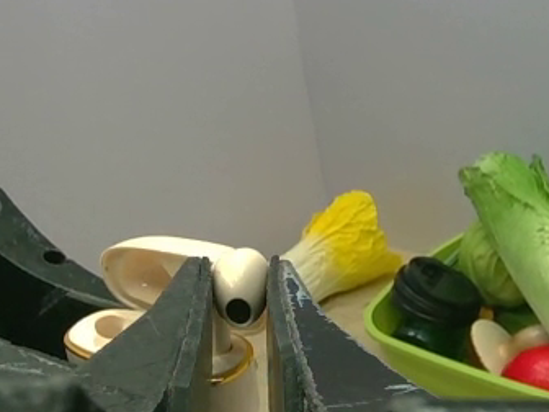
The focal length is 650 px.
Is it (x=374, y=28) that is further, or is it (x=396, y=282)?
(x=374, y=28)

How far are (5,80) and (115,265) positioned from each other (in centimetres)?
61.3

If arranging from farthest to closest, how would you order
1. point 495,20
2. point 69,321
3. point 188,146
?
point 188,146, point 495,20, point 69,321

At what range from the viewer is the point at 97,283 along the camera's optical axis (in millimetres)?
195

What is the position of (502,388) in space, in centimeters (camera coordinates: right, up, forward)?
(18.0, -14.4, 51.8)

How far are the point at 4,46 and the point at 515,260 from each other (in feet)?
1.88

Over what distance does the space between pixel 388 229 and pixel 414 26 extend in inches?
12.12

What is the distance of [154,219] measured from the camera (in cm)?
84.7

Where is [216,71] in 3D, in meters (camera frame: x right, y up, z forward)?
(-0.080, 0.185, 0.880)

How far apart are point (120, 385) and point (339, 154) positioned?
0.93m

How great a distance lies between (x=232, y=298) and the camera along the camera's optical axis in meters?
0.14

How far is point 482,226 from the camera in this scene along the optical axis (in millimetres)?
644

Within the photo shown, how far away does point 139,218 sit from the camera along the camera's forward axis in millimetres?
832

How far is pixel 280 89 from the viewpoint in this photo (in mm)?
955

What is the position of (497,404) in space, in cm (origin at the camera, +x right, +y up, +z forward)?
(1.2, -1.1, 3.5)

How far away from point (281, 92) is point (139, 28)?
9.71 inches

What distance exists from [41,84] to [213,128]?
0.24 m

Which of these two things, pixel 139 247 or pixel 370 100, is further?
pixel 370 100

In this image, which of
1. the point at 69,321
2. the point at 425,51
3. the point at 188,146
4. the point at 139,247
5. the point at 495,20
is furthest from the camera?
the point at 188,146

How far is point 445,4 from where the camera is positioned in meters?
0.76

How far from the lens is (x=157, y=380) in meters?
0.08

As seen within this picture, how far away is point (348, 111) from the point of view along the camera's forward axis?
0.94 meters

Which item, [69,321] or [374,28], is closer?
[69,321]
